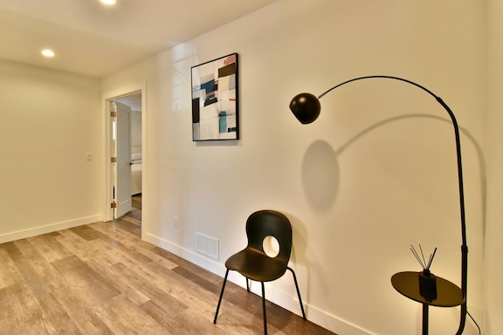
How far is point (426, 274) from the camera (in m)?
1.118
